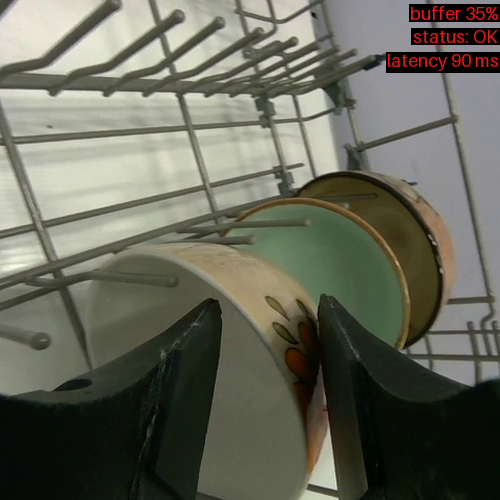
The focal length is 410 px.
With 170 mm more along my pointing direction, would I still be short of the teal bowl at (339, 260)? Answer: Nope
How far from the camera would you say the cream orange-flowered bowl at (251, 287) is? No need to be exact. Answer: About 140 mm
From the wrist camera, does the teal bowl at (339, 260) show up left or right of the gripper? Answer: Right
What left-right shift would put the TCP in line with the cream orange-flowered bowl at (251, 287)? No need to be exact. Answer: 6 mm to the left
